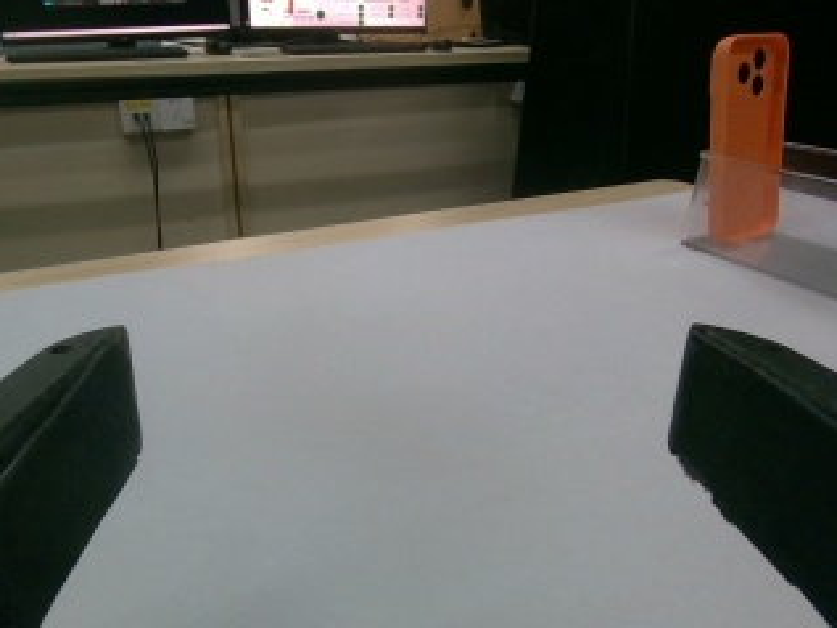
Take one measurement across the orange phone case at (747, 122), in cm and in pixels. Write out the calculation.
Physical span ≈ 14.8 cm
Edge pixels: (745, 239), (750, 36)
Span in the image = √((750 - 745)² + (239 - 36)²) = 203 px
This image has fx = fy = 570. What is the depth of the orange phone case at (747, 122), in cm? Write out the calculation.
Depth = focal length · physical span / span in the image = 570 · 14.8 / 203 = 41.6 cm
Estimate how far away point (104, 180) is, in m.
1.35
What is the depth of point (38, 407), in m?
0.07
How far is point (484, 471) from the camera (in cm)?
23.6
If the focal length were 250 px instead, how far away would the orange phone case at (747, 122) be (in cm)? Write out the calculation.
Depth = focal length · physical span / span in the image = 250 · 14.8 / 203 = 18.2 cm
